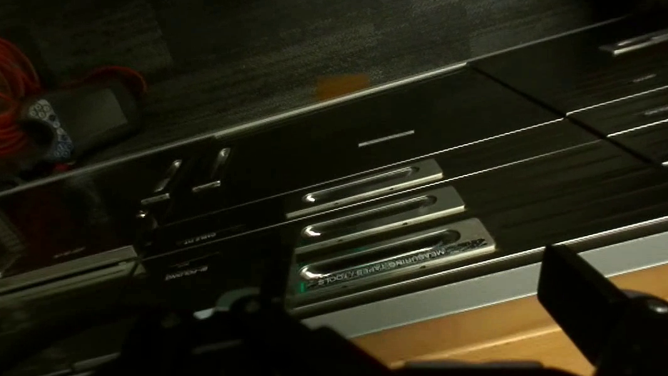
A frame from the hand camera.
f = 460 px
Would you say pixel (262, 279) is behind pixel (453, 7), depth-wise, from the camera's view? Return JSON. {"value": false}
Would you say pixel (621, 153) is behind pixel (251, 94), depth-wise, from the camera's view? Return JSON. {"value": false}
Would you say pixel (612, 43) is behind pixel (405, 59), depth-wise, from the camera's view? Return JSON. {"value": false}
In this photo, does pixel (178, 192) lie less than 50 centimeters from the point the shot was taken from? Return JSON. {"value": false}
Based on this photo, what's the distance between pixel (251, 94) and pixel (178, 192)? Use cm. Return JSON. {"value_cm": 47.3}
